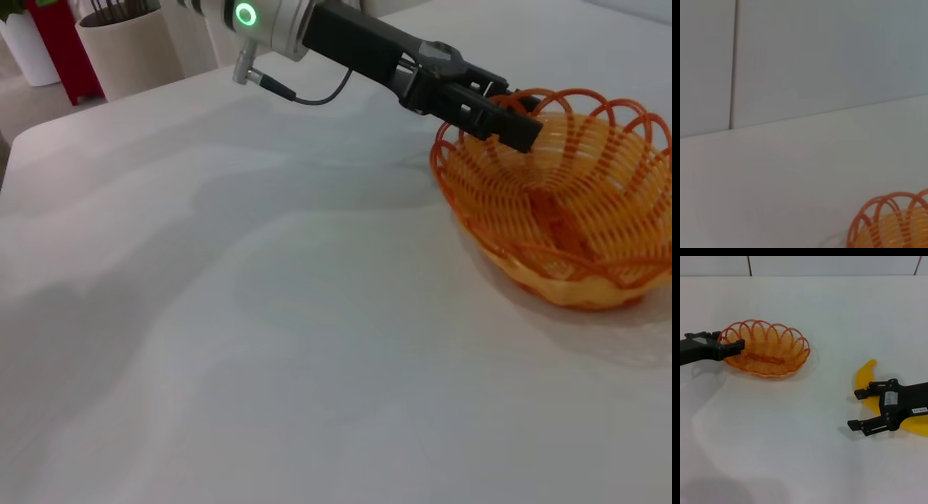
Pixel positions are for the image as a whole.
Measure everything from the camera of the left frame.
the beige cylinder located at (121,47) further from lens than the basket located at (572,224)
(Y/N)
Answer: Y
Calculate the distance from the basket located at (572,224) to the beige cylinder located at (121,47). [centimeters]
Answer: 175.9
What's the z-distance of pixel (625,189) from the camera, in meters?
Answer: 0.366
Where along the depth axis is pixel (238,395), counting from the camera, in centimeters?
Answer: 30.9
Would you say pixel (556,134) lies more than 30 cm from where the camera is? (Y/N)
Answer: Y
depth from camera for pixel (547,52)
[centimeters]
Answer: 57.8
